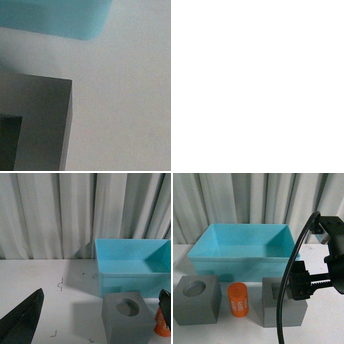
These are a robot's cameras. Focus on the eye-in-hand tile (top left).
- Estimate the real-world distance between the square-recess cube near (34, 161) and point (52, 98).
(a) 19 millimeters
(b) 48 millimeters
(c) 77 millimeters
(d) 30 millimeters
- (d)
- What's the as-the-crow-flies distance from point (82, 134) to point (9, 57)?
(a) 41 millimeters
(b) 80 millimeters
(c) 21 millimeters
- (b)
- Say the depth of the square-recess cube near (34, 161).
(a) 137 millimeters
(b) 197 millimeters
- (a)
- Where along the depth axis is point (33, 97), counting from the camera?
(a) 277 millimeters
(b) 982 millimeters
(c) 521 millimeters
(d) 147 millimeters
- (d)
- Estimate the real-world distance between point (67, 43) and point (33, 97).
(a) 102 millimeters
(b) 217 millimeters
(c) 48 millimeters
- (a)
- Find out if point (67, 43) is farther than 500 millimeters from the camera
(a) No
(b) Yes
- (a)
